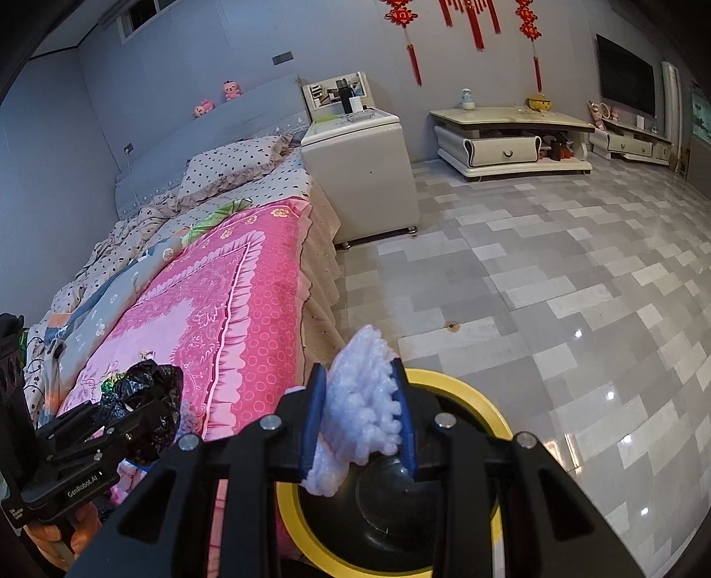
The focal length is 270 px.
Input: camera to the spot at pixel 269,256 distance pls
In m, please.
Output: 0.542 m.
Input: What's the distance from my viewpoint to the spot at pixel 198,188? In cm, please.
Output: 143.0 cm.
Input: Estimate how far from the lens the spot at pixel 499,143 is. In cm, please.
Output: 141.1 cm.
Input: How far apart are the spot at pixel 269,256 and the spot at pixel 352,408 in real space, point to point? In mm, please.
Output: 498 mm.
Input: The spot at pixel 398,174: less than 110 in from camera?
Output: Yes.
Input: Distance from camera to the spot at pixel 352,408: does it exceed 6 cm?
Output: Yes.
